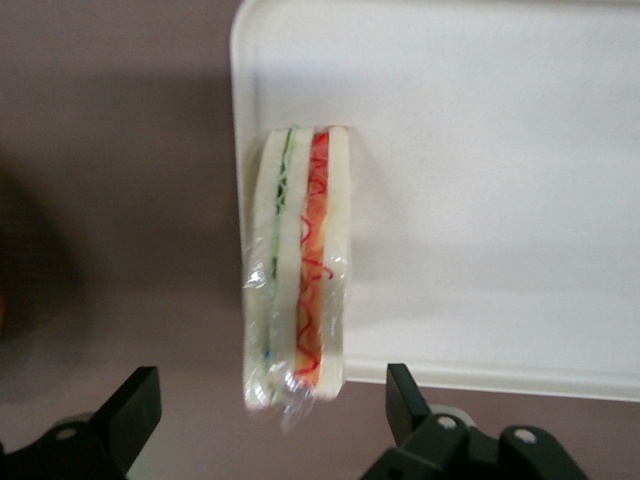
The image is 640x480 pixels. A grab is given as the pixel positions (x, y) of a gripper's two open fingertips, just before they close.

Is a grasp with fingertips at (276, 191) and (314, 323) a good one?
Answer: No

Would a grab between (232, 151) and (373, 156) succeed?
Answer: No

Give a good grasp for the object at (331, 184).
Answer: [[226, 263], [369, 270]]

